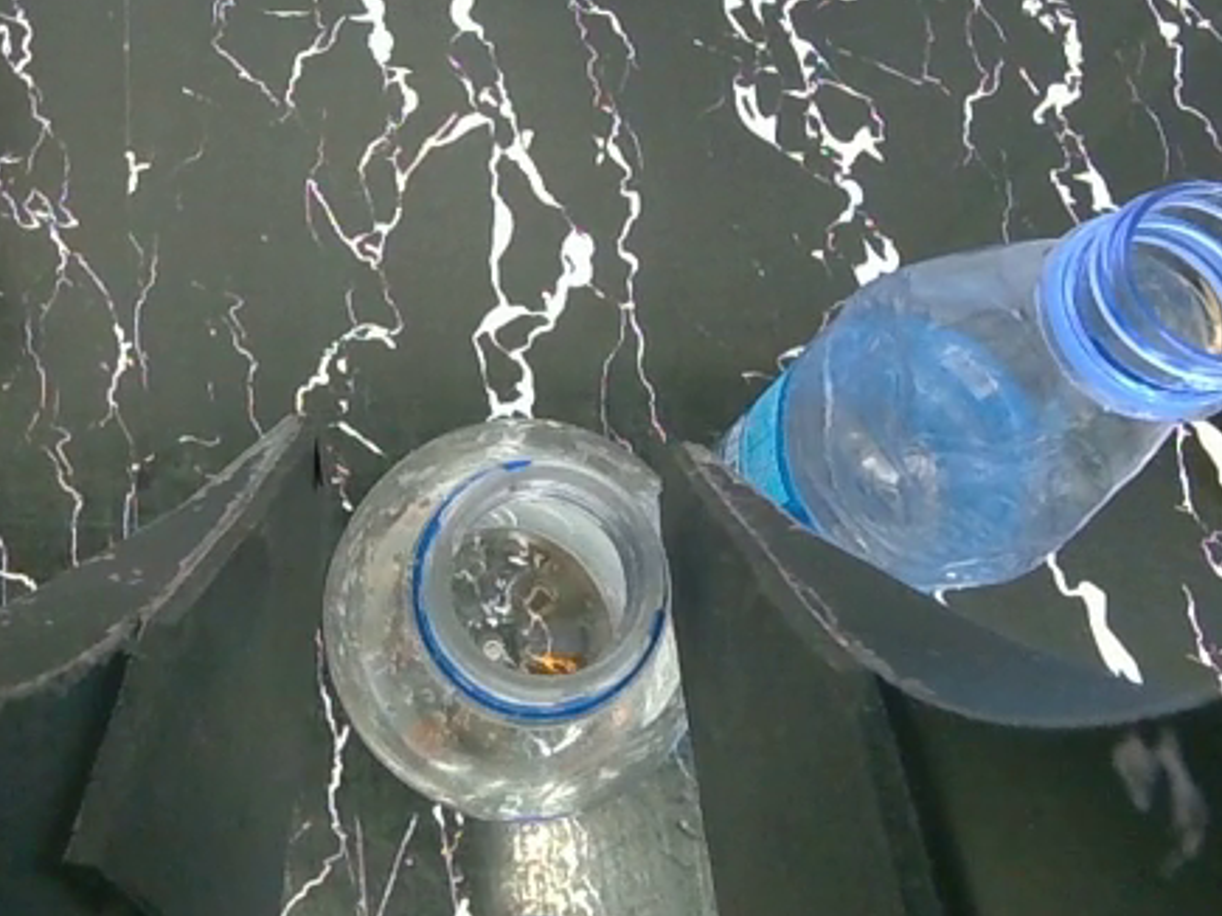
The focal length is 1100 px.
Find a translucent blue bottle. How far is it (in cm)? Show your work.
Location: (981, 391)
Edge pixels: (940, 259), (1125, 482)
Apparent size = sqrt((1125 - 940)^2 + (482 - 259)^2) = 290 px
Physical size: about 4.8 cm
Depth = focal length * physical size / apparent size = 1100 * 4.8 / 290 = 18.2 cm
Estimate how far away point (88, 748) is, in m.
0.070
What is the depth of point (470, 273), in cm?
38.2
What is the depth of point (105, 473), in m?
0.357
